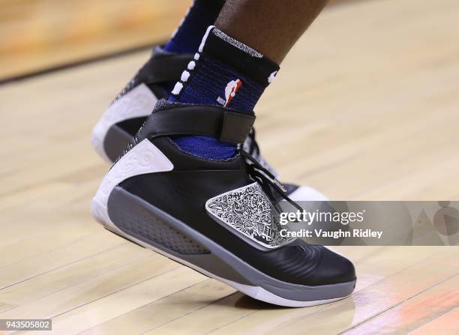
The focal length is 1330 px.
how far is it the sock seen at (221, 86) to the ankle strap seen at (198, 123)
That's roughly 5 centimetres.

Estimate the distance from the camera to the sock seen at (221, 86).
Looks like 152 centimetres.

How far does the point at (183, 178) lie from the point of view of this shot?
Close to 153 centimetres.

